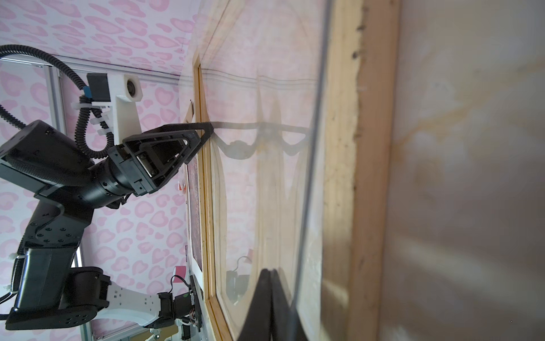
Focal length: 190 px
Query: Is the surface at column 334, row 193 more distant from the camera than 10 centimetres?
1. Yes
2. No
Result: 2. No
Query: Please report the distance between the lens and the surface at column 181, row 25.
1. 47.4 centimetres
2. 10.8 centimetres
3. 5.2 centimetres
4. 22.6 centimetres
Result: 1. 47.4 centimetres
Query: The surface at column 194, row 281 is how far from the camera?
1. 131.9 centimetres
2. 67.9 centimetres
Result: 2. 67.9 centimetres
